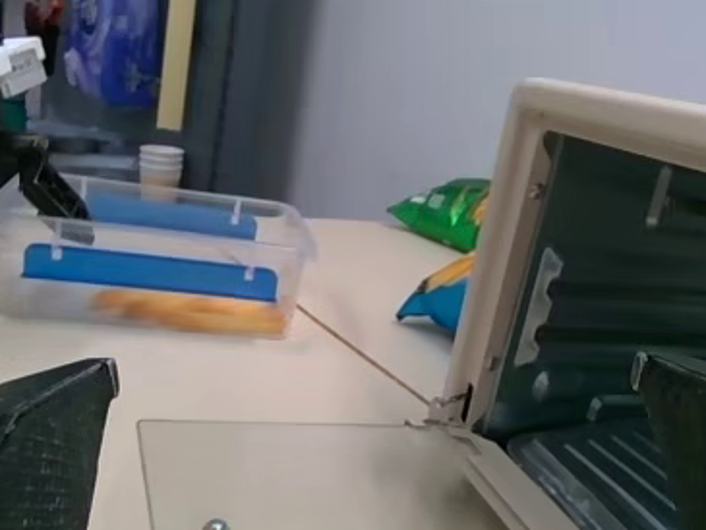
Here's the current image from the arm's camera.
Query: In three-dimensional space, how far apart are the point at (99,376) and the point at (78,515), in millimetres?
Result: 18
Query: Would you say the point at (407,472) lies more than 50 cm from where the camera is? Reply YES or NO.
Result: NO.
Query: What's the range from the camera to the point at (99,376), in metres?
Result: 0.096
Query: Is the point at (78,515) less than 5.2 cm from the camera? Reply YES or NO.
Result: NO.
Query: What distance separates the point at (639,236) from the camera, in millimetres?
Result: 353
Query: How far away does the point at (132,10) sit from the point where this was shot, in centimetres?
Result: 123.4
